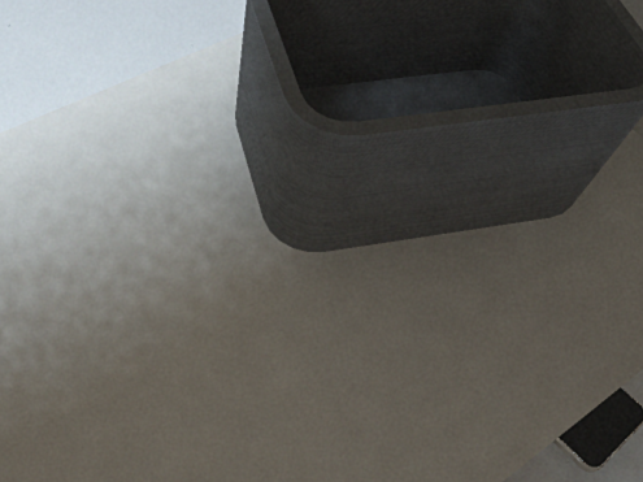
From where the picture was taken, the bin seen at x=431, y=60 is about 13.0 inches away.
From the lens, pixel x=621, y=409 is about 22.5 inches away.
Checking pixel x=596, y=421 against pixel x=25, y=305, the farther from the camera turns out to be pixel x=596, y=421.
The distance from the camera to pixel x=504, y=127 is 9.5 inches.
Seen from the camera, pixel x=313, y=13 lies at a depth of 11.3 inches.
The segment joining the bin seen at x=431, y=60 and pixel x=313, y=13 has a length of 2.7 inches.
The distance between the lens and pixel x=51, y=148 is 11.1 inches.
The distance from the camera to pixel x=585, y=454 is 21.5 inches.
